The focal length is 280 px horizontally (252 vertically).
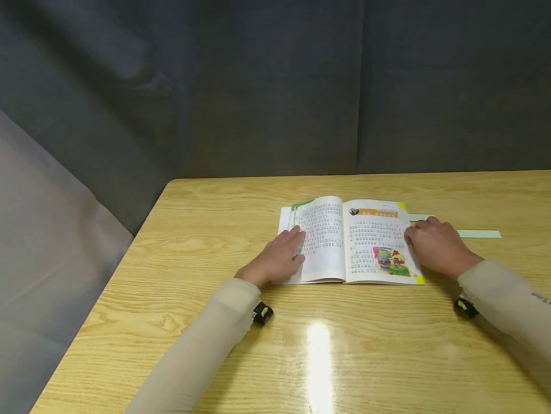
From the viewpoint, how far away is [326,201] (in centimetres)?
59.7

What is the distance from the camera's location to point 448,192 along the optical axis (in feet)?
1.946

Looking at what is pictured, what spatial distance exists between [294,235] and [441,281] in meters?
0.279

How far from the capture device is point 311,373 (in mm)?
414

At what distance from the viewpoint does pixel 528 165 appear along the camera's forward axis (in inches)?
22.97

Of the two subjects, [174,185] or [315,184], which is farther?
[174,185]

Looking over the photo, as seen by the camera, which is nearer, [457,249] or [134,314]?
[457,249]

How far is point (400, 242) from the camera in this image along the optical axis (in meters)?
0.517

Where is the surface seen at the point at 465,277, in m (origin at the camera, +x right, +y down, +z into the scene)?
(0.257, 0.106, 0.359)

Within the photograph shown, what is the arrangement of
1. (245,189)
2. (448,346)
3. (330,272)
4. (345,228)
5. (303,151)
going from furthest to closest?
(245,189)
(303,151)
(345,228)
(330,272)
(448,346)

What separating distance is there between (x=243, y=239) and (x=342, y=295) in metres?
0.249

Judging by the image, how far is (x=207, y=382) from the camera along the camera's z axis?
14.15 inches

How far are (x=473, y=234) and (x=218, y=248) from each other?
1.686 feet

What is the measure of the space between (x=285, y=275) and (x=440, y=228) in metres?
0.272

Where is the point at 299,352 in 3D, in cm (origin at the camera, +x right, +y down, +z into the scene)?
(3.8, 25.2, 43.8)

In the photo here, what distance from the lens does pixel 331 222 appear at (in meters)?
0.554

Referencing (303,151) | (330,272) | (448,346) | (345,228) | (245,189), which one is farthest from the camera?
(245,189)

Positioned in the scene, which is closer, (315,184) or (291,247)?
(291,247)

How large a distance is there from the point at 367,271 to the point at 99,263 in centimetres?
51.8

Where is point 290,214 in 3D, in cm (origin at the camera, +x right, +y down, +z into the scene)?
(3.5, 1.9, 63.3)

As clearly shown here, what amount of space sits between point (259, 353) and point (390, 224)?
351 millimetres

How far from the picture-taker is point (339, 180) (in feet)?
2.274

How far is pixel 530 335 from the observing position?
0.295 meters
